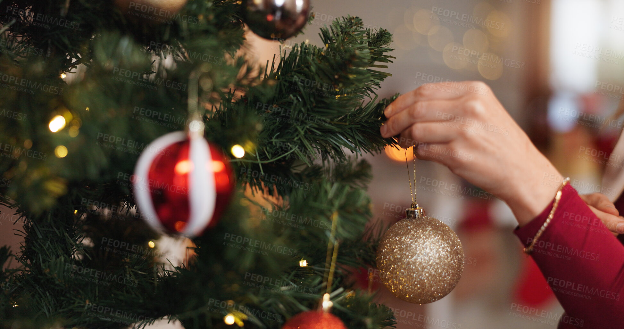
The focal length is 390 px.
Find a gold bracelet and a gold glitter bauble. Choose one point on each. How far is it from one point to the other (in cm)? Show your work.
Gold bracelet: at (549, 217), depth ≈ 31.3 cm
Gold glitter bauble: at (419, 259), depth ≈ 28.3 cm
Offset across the image ≈ 11.6 cm
Depth offset = 31.3 - 28.3 = 3.0 cm
Distance = sqrt(offset across the image^2 + depth offset^2) = sqrt(11.6^2 + 3.0^2) = 12.0 cm
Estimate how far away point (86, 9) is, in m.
0.238
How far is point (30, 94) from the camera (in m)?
0.202
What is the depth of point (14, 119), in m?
0.200
